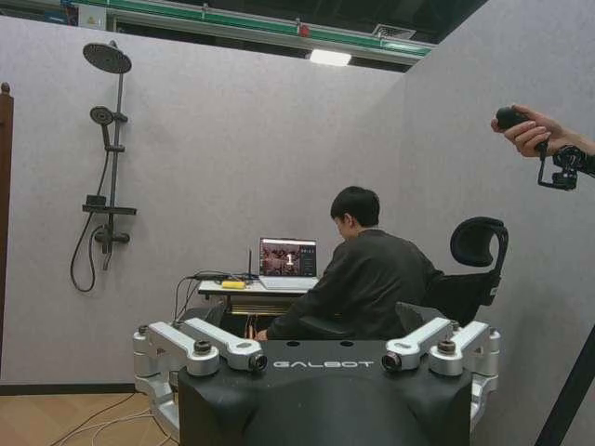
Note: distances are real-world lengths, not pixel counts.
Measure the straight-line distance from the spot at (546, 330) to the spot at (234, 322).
Approx. 1310 mm.
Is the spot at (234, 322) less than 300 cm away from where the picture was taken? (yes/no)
Yes.
